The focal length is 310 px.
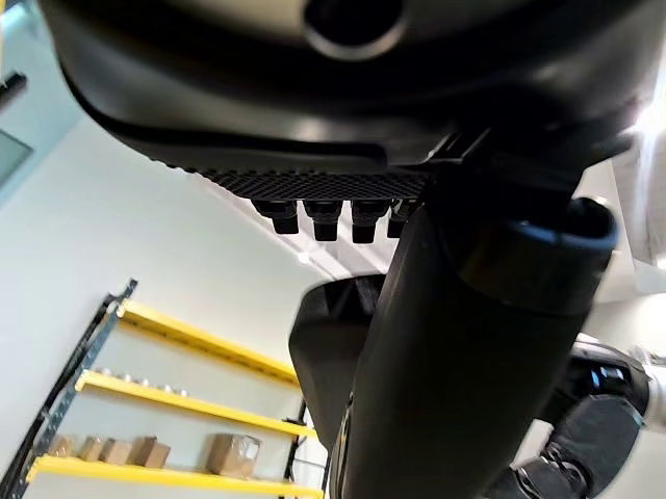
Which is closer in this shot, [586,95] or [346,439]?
[586,95]

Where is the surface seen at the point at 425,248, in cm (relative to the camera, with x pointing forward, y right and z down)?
(7.5, 1.9, -0.4)

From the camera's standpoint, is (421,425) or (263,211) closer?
(421,425)

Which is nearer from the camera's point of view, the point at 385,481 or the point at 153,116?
the point at 153,116

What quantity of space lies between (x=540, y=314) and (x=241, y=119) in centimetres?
7.5

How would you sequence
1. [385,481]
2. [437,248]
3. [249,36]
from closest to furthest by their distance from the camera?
1. [249,36]
2. [437,248]
3. [385,481]

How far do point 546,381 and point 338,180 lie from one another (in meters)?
0.071

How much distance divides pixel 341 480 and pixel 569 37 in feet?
0.397

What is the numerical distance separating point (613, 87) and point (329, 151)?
0.051 meters

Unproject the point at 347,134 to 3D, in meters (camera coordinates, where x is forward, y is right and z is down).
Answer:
(0.063, 0.001, -0.026)

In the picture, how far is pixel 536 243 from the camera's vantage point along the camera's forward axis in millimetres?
64

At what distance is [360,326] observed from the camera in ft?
0.441

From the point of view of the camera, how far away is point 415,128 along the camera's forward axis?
0.061 meters

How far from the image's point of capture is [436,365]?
7.8cm

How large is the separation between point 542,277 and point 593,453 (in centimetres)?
34.4

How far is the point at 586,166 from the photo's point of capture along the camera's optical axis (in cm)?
6.3

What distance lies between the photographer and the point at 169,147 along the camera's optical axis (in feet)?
0.216

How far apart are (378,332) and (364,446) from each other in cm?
3.6

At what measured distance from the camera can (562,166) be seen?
0.202 feet

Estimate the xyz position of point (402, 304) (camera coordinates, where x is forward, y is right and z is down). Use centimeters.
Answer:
(8.1, 1.5, 1.0)

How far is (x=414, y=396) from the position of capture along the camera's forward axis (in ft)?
0.272

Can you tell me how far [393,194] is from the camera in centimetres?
8.7

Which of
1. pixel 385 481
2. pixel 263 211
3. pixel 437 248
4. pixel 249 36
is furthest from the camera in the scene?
pixel 263 211
